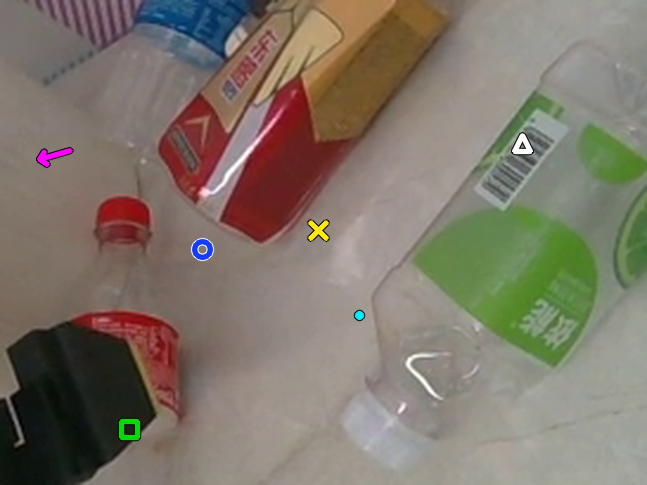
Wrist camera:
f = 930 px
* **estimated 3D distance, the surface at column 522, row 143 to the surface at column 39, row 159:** 293 mm
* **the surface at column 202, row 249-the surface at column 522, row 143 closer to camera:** The surface at column 522, row 143
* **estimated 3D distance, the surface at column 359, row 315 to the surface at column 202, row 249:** 127 mm
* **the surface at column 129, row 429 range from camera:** 361 mm
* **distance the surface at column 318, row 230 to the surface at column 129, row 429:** 145 mm
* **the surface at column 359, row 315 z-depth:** 418 mm
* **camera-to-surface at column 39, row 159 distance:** 508 mm
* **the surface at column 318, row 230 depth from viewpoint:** 457 mm
